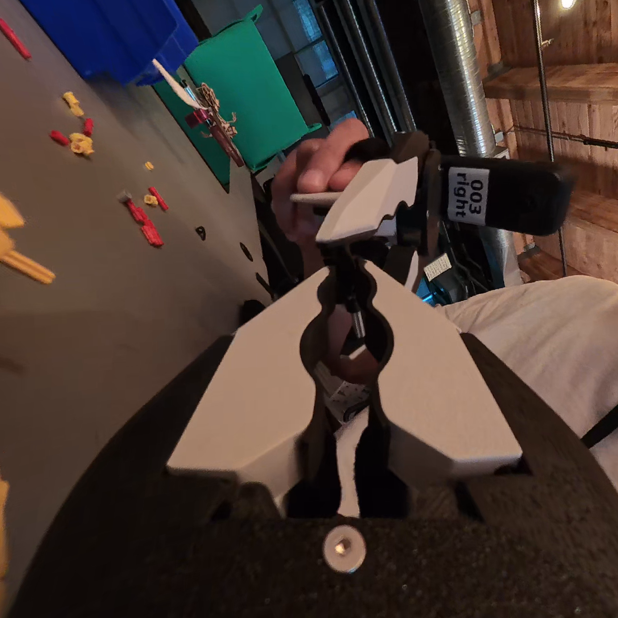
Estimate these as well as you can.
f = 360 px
Say whether point column 363, row 249 is located less than 10 centimetres from the camera that shot this. Write 1 for yes and 0 for no.
Answer: 0
From where this photo was taken, how far away is point column 460, row 50, in centimeters? Digits only.
Answer: 304.2
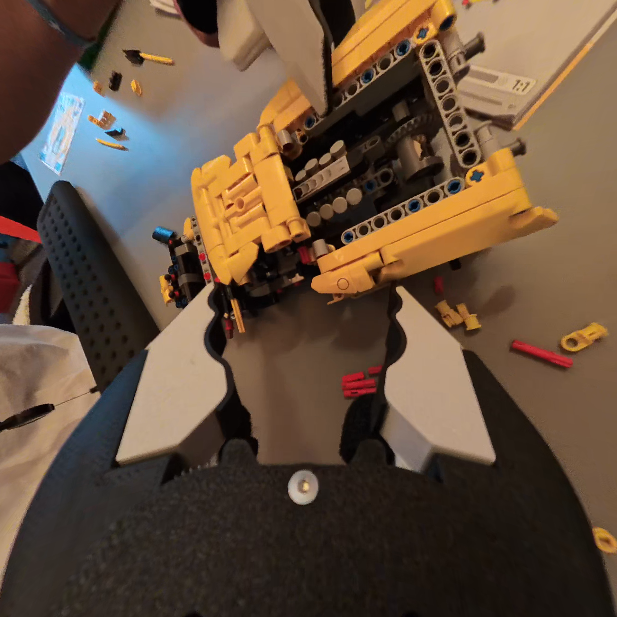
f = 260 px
Say whether point column 597, row 380 is located less than 7 centimetres from the camera that shot this. Write 1 for yes and 0 for no.
Answer: 0
From where this photo was taken, how far away is point column 128, row 222, in centimeters? Digits only.
Answer: 33.3
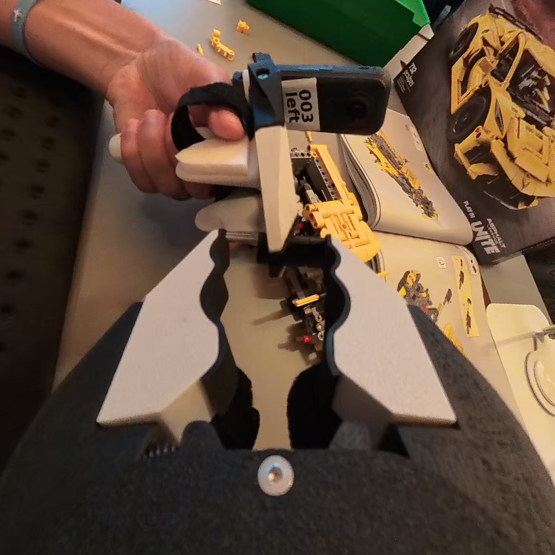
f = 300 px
Say whether point column 372, row 211 is located less than 22 centimetres from the camera that shot this. Write 1 for yes and 0 for no.
Answer: 0
From where this photo was taken, how far away is point column 8, row 423, in centimeters? Digits only.
Answer: 16.4
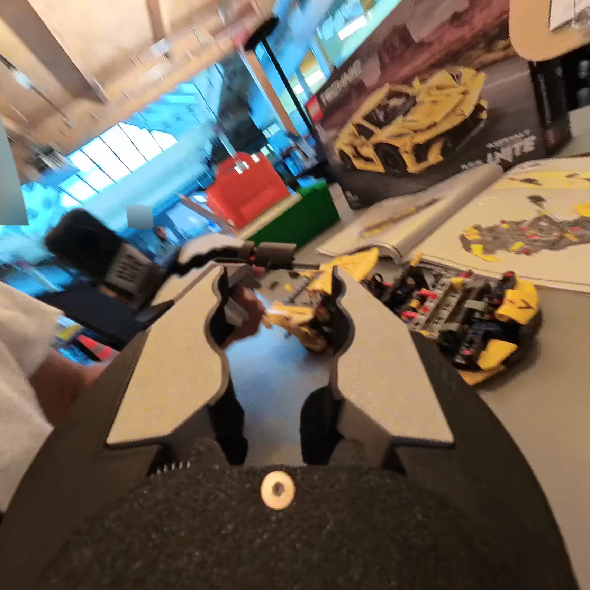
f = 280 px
Say whether point column 445, row 363 is located less than 17 centimetres from the camera that shot this. Write 1 for yes and 0 for no.
Answer: 1
From where this photo was taken, how far away is point column 22, row 102, in centimeters? Digits only.
Answer: 350.8
